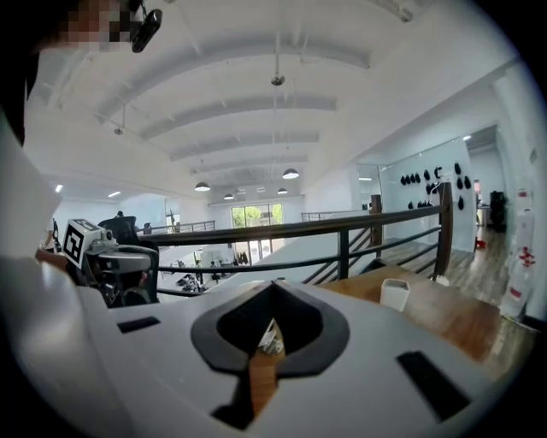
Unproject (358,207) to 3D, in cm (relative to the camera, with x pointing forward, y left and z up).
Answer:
(314.7, -235.7, 20.4)

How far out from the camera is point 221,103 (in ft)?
7.773

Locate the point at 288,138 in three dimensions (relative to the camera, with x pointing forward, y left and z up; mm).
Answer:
(3938, -526, 2586)

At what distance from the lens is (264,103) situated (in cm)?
252.3

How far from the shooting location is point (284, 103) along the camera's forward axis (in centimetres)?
253.4

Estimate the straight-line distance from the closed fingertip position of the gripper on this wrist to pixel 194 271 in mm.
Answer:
810

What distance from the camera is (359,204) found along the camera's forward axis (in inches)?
123.92

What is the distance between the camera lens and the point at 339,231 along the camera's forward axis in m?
0.694

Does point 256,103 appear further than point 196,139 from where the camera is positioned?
No

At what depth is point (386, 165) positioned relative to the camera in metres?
3.201

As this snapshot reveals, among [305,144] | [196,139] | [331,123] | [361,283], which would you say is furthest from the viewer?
[305,144]

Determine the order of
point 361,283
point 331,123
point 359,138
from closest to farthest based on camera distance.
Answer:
point 361,283, point 359,138, point 331,123

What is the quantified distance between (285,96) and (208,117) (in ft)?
6.287

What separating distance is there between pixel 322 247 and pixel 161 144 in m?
5.440

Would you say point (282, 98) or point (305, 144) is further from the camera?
point (305, 144)

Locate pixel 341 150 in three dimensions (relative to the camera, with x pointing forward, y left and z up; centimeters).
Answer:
(290.7, -178.7, 168.7)

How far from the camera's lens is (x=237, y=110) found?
254.3 centimetres

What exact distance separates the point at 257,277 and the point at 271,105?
381.3 cm

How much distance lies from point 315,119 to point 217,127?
287.0 cm

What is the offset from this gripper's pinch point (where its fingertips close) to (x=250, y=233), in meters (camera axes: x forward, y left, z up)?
(0.581, 0.113, -0.046)

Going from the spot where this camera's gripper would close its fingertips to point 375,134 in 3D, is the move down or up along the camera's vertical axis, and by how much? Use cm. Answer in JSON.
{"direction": "up", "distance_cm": 148.4}

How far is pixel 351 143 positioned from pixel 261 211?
5.019 m

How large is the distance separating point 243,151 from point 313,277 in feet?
15.272

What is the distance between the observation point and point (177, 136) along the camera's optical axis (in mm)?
3031

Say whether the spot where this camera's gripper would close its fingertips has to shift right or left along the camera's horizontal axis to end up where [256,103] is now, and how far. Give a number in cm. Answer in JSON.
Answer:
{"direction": "left", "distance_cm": 37.8}

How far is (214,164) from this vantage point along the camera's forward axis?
5130 mm
